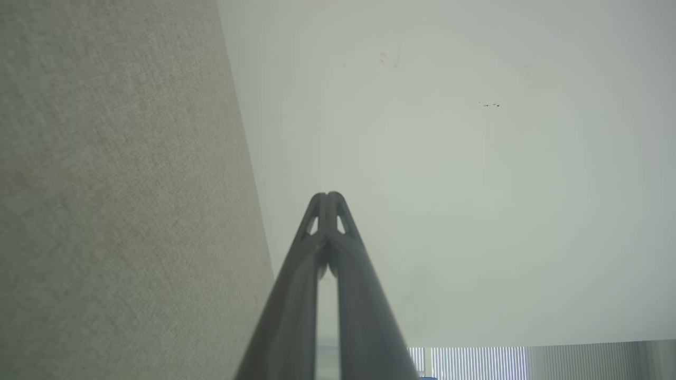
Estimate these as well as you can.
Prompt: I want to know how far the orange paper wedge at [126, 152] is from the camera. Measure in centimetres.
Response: orange paper wedge not visible

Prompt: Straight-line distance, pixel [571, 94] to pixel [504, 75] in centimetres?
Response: approximately 18.0 centimeters

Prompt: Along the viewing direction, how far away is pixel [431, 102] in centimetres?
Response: approximately 57.3 centimeters

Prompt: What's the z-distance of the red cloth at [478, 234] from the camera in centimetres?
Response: no red cloth in view

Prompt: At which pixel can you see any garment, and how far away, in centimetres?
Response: not visible

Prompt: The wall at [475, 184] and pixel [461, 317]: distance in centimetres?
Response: approximately 55.6 centimeters

